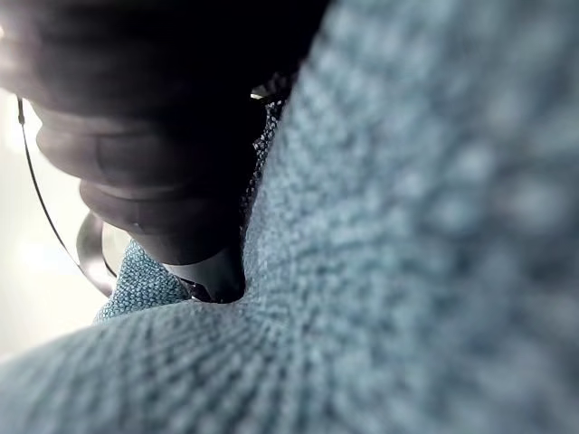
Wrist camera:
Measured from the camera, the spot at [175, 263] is 0.067 m away.
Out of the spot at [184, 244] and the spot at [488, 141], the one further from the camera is the spot at [184, 244].
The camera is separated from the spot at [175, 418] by 0.028 m.
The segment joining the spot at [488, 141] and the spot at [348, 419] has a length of 0.030 m.
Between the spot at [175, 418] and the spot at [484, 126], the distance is 0.040 m.
